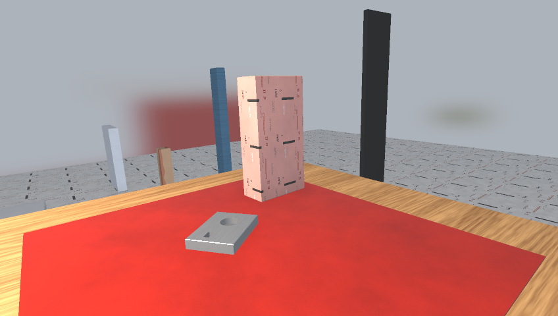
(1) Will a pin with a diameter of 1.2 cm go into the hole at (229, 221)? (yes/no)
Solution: Yes.
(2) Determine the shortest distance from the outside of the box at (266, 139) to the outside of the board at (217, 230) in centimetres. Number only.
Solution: 5.8
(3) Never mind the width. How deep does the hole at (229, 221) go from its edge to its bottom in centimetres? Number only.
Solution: 0.7
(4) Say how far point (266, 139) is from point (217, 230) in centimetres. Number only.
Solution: 13.1
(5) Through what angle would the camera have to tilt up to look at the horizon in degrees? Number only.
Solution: 13
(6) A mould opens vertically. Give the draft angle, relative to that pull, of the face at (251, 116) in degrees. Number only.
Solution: 0
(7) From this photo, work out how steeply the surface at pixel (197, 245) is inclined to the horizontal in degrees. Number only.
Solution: 90
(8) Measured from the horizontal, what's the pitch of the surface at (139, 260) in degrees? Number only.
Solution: 0
